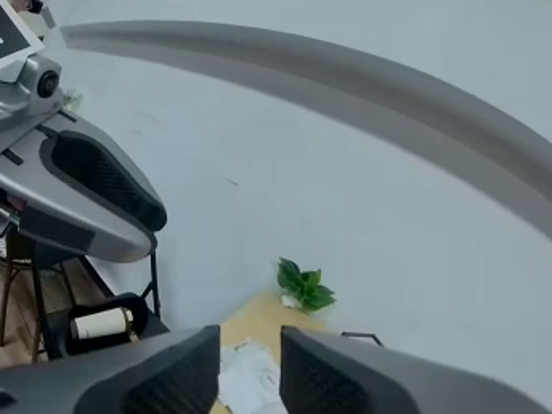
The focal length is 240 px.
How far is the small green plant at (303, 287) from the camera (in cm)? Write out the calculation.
Actual size: about 18.6 cm
Opposite edges: (278, 279), (333, 297)
Apparent size = sqrt((333 - 278)^2 + (297 - 279)^2) = 58 px
Depth = focal length * actual size / apparent size = 240 * 18.6 / 58 = 77.0 cm
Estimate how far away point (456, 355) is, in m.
0.547
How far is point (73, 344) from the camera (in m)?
0.603
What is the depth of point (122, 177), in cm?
15.9
